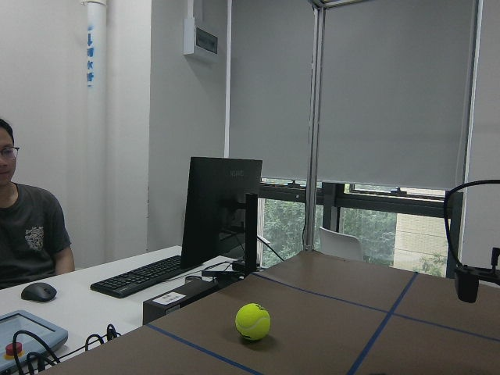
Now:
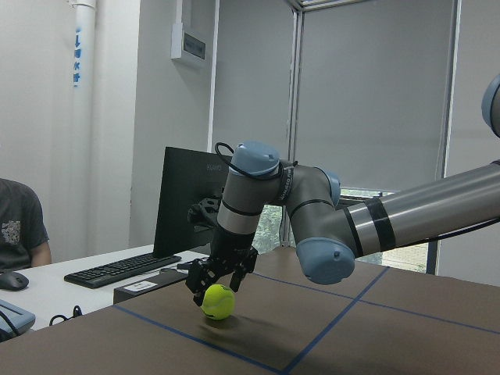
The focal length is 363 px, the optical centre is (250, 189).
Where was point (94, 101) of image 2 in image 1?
[109, 100]
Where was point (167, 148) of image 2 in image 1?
[193, 159]
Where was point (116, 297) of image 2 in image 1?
[146, 310]
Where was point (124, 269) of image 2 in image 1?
[149, 277]
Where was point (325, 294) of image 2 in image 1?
[357, 307]
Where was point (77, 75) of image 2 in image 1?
[91, 74]
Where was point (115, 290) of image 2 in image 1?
[144, 303]
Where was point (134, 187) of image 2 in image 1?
[151, 186]
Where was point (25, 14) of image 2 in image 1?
[37, 14]
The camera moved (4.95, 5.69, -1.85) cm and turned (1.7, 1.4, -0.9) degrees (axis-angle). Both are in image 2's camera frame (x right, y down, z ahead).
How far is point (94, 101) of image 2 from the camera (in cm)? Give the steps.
Same point in image 1: (109, 100)
Lens distortion: small
With the camera's turn undone = (109, 100) rotated by (-1.7, -1.4, 0.9) degrees = (101, 108)
Parallax in x = 101 − 94 = 7 px, too small to triangulate
Depth ≈ 250.0 cm
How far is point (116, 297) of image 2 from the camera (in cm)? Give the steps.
Same point in image 1: (146, 310)
Lens distortion: small
With the camera's turn undone = (146, 310) rotated by (-1.7, -1.4, 0.9) degrees = (133, 321)
Parallax in y = 321 − 297 = 24 px
Pixels from centre = 321 − 189 = 132 px
Depth = (focal length × move down − pixels from centre × move ahead) / parallax = (363 × 5.69 − 132 × (-1.85)) / 24 = (2065.47 − (-244.2)) / 24 = 2309.67 / 24 = 96.2 cm
